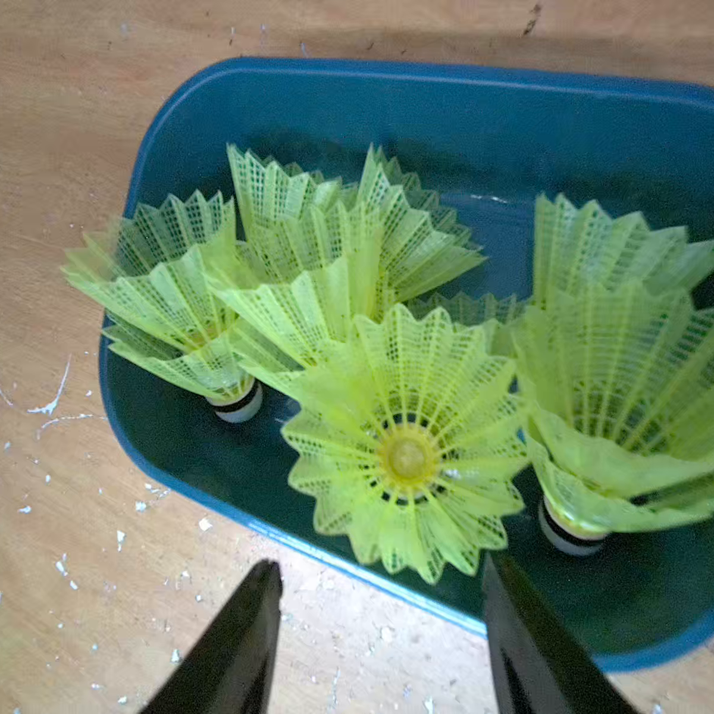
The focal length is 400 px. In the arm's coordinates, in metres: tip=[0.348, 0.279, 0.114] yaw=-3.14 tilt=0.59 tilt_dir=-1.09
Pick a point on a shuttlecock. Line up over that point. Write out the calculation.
Shuttlecock: pixel (652, 392)
Going straight down, the gripper lands at: (396, 540)
Error right in the picture ≈ 0.074 m
Error up in the picture ≈ 0.042 m
Picture right, in the arm's axes = (cos(yaw), sin(yaw)) = (cos(-3.14), sin(-3.14)) = (-1.000, -0.002)
Picture up, in the arm's axes = (-sin(yaw), cos(yaw)) = (0.002, -1.000)
Move = error right × picture right + error up × picture up = 0.074 × (-1.000, -0.002) + 0.042 × (0.002, -1.000) = (-0.074, -0.042) m
Goal = tip + move = (0.348, 0.279) + (-0.074, -0.042) = (0.274, 0.237) m
Distance to move = √((-0.074)² + (-0.042)²) = 0.085 m
Already lined up (within 0.02 m)? 0.085 ≥ 0.02, so no
